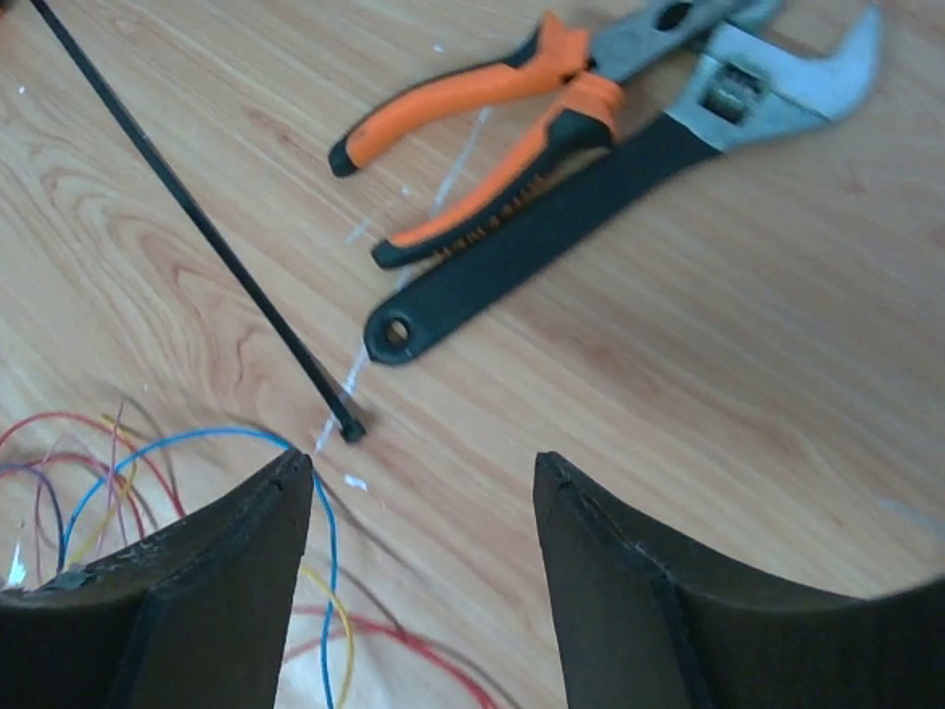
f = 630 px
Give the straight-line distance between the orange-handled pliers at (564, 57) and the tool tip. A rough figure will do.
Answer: 14 cm
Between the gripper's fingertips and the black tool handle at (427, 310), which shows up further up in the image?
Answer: the black tool handle at (427, 310)
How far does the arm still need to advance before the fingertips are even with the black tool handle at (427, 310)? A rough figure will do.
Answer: 8 cm
